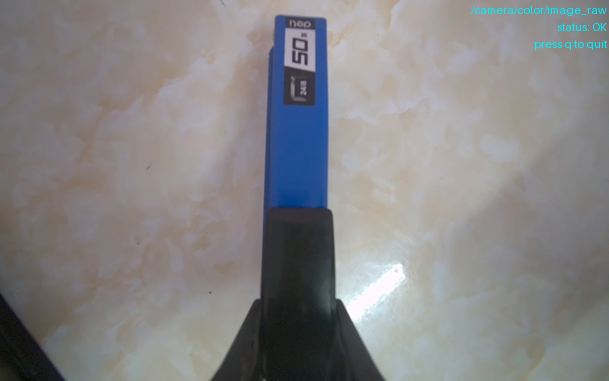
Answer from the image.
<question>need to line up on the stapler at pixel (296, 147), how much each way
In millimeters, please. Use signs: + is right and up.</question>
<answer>[1, 64]</answer>
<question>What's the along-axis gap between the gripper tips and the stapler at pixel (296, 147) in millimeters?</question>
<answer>20</answer>
